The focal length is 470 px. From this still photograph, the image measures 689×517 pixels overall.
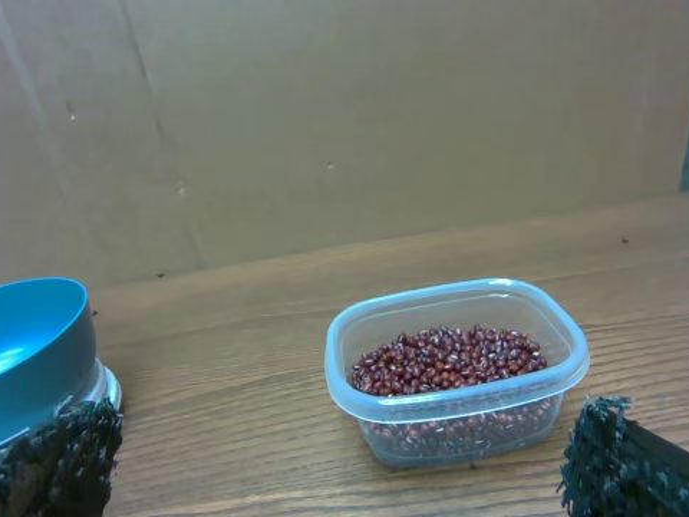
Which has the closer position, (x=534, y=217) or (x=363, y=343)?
(x=363, y=343)

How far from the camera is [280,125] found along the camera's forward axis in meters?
0.565

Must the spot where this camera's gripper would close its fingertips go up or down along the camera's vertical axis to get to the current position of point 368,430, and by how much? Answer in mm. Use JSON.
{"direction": "down", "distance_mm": 70}

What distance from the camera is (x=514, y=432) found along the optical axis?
28.1 cm

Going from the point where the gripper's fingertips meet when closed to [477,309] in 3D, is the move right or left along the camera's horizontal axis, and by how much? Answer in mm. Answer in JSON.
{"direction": "right", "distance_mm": 100}

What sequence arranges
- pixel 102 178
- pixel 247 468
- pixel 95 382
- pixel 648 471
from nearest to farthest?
pixel 648 471
pixel 247 468
pixel 95 382
pixel 102 178

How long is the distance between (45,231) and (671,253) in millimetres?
745

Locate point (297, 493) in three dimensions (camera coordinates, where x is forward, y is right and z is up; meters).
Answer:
(0.298, -0.030, -0.150)

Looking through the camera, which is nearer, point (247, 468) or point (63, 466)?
point (63, 466)

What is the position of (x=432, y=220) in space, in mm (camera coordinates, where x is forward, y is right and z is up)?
(630, 119, 51)

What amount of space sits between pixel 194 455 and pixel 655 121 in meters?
0.652

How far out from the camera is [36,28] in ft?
1.657

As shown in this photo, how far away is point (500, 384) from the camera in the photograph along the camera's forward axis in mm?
254

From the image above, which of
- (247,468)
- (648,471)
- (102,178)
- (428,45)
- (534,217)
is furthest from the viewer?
(534,217)

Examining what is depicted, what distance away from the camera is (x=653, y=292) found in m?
0.433

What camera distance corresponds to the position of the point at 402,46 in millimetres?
535

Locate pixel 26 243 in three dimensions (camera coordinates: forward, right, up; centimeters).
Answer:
(60.9, -41.5, 2.0)

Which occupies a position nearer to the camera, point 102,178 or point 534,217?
point 102,178

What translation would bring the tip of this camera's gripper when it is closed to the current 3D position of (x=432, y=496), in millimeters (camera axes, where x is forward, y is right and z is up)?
(186, 53, -109)

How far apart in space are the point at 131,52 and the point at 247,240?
0.842 ft

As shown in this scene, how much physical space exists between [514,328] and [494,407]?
109mm

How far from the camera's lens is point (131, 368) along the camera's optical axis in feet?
1.477

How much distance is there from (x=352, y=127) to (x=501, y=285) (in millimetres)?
308

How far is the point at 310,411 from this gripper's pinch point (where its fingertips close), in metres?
0.280

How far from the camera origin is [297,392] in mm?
384

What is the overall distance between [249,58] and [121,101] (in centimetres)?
15.8

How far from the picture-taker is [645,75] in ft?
1.854
